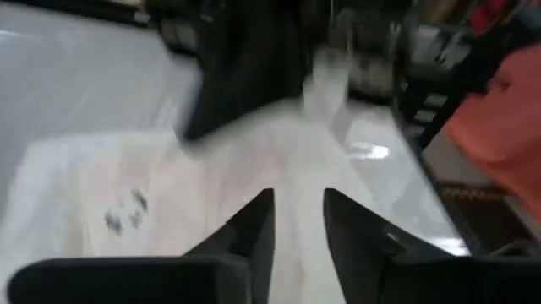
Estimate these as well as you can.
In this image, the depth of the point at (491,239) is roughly 159 centimeters.
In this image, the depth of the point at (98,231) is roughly 21 centimeters.
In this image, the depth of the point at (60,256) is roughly 19 centimeters.
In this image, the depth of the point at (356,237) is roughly 7 centimeters.
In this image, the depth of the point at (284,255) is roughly 23 centimeters.
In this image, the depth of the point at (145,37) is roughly 48 centimeters.
